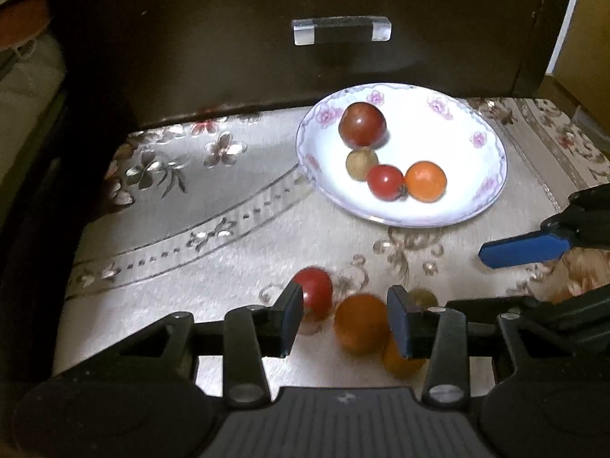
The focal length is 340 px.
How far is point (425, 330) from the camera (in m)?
0.102
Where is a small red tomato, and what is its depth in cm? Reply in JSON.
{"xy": [315, 282], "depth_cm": 20.4}
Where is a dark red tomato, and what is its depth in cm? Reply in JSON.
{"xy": [361, 127], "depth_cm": 28.2}
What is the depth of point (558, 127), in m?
0.357
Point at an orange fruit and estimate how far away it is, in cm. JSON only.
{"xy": [425, 179], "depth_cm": 25.4}
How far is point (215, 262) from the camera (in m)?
0.235
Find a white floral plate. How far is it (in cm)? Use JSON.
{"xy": [435, 127], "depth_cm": 32.5}
